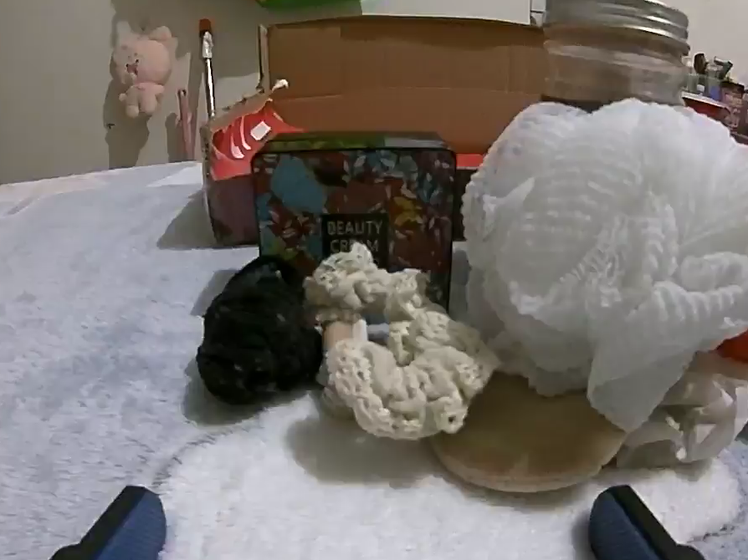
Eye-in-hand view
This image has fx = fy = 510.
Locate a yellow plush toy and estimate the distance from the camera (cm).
Not in view
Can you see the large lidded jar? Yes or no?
Yes
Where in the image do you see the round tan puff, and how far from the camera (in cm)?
<525, 433>, 11.6 centimeters
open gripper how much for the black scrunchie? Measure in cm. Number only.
3.4
